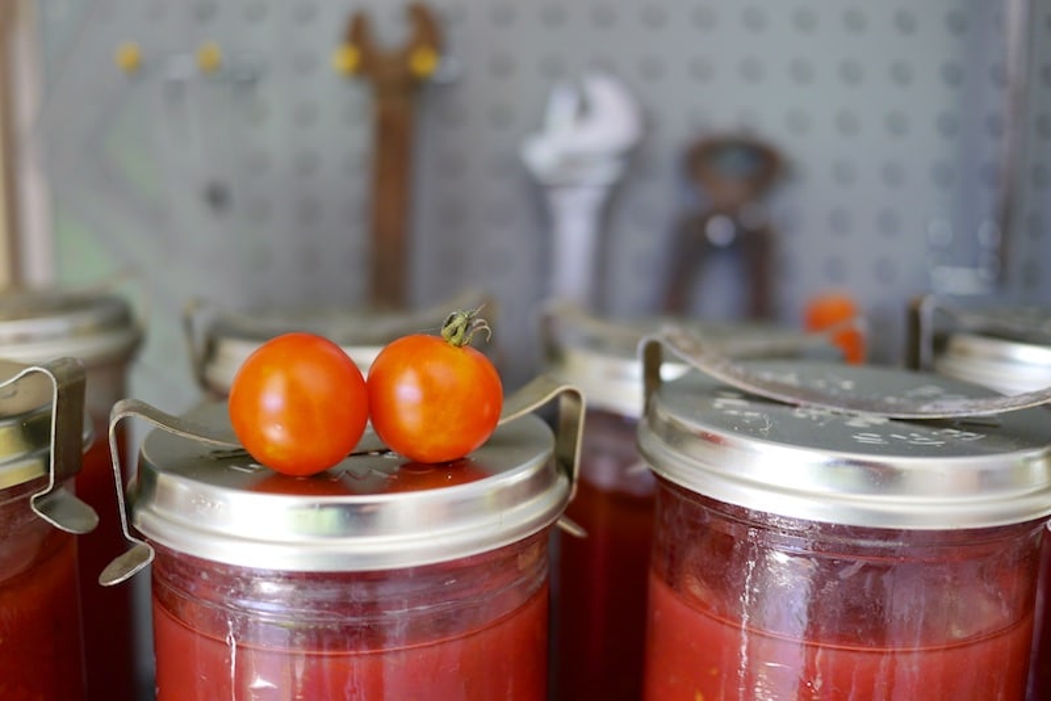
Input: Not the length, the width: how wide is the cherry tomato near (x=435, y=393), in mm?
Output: about 29 mm
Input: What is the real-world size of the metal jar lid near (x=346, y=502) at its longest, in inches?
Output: about 3.5 in
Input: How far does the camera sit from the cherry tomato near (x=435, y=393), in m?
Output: about 0.308 m
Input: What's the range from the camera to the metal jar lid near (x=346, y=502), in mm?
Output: about 296 mm
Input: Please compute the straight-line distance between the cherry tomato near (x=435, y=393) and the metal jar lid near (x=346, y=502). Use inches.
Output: about 1.2 in
